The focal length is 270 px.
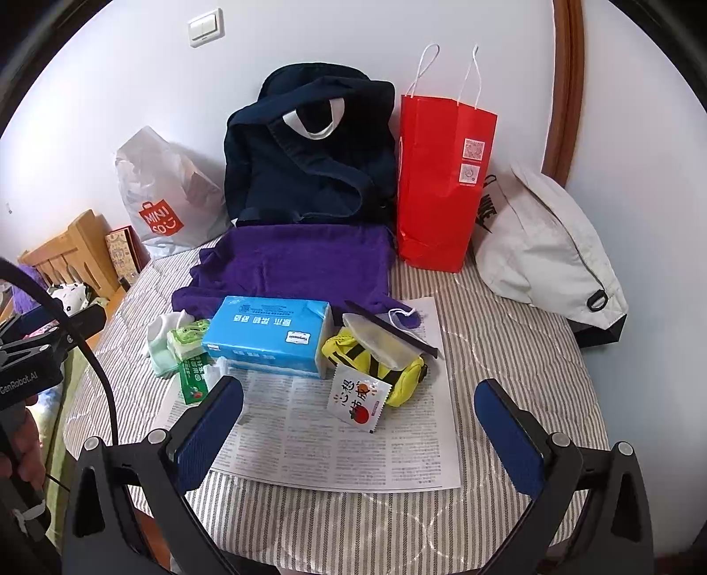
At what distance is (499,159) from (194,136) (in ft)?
2.469

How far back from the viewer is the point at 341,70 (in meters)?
0.391

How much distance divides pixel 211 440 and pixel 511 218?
457mm

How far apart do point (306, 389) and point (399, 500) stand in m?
0.172

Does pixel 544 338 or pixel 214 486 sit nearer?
pixel 214 486

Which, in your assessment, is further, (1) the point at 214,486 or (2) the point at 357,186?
(2) the point at 357,186

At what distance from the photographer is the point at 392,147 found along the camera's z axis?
478 millimetres

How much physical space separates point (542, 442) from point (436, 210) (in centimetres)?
36.5

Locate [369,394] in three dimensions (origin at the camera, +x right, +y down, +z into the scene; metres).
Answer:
(0.010, 0.096, 0.269)

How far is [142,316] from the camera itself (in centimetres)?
41.2

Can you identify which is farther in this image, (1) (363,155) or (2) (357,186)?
(1) (363,155)

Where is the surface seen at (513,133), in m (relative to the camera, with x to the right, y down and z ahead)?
(0.356, -0.388, 0.465)

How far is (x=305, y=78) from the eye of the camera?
39.5cm

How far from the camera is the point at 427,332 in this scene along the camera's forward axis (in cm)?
36.6

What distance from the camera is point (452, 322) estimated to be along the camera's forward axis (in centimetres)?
38.1

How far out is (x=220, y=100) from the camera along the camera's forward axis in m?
0.441

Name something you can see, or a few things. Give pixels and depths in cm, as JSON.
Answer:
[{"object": "white drawstring bag", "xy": [544, 248], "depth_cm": 30.9}, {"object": "blue tissue pack", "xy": [270, 336], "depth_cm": 30.2}, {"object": "white snack sachet", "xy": [360, 398], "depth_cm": 27.3}, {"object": "newspaper", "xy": [336, 442], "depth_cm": 26.7}, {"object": "yellow pouch", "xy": [376, 363], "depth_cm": 28.9}, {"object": "purple towel", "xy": [301, 266], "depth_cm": 47.2}]

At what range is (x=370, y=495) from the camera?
22.8cm
